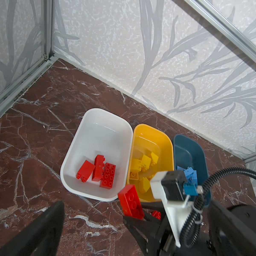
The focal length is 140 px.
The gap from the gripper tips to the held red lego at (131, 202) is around 191 millimeters.
